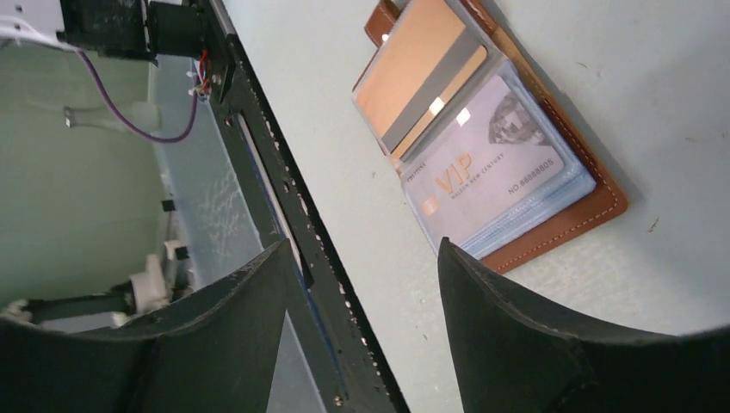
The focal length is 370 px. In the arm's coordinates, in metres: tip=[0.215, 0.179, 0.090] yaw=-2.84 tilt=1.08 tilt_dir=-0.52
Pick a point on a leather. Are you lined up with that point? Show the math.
Leather: at (604, 204)
Where the gripper would land if lowered straight down: (472, 222)
Offset right in the picture ≈ 0.058 m
Offset up in the picture ≈ 0.018 m
Picture right, in the arm's axes = (cos(yaw), sin(yaw)) = (cos(-2.84), sin(-2.84)) = (-0.955, -0.297)
Picture up, in the arm's axes = (-sin(yaw), cos(yaw)) = (0.297, -0.955)
Move = offset right × picture right + offset up × picture up = 0.058 × (-0.955, -0.297) + 0.018 × (0.297, -0.955) = (-0.050, -0.034) m
New position = tip + move = (0.215, 0.179) + (-0.050, -0.034) = (0.165, 0.145) m
Length of the move = √((-0.050)² + (-0.034)²) = 0.060 m
Lined up (within 0.02 m)? 0.060 ≥ 0.02, so no
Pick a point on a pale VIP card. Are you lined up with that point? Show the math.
Pale VIP card: at (490, 159)
Where the gripper would land if lowered straight down: (472, 222)
Offset right in the picture ≈ 0.008 m
Offset up in the picture ≈ 0.033 m
Picture right, in the arm's axes = (cos(yaw), sin(yaw)) = (cos(-2.84), sin(-2.84)) = (-0.955, -0.297)
Picture up, in the arm's axes = (-sin(yaw), cos(yaw)) = (0.297, -0.955)
Move = offset right × picture right + offset up × picture up = 0.008 × (-0.955, -0.297) + 0.033 × (0.297, -0.955) = (0.002, -0.034) m
New position = tip + move = (0.215, 0.179) + (0.002, -0.034) = (0.217, 0.145) m
Length of the move = √(0.002² + (-0.034)²) = 0.034 m
Lined up (within 0.02 m)? 0.034 ≥ 0.02, so no
